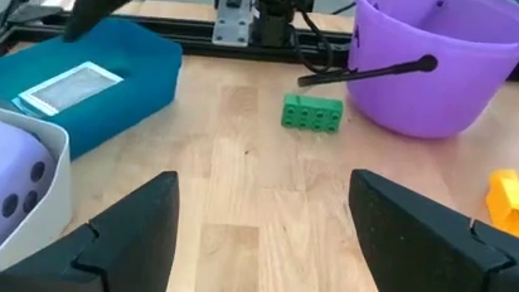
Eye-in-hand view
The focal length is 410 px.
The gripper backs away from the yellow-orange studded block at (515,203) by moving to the left.
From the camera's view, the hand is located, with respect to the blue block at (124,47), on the right.
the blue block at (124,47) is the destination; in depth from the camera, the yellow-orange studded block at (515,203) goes farther
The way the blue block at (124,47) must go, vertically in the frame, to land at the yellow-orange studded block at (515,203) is down.
